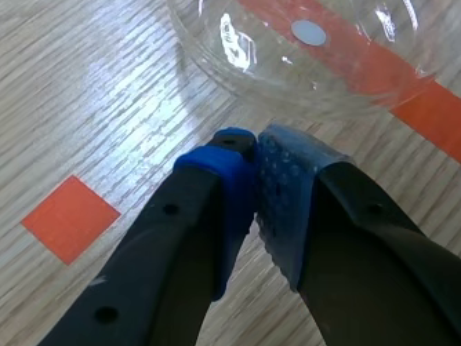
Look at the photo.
[request] how wide is the small orange tape square located at column 73, row 215, more than 3 cm?
A: No B: Yes
[reply] A
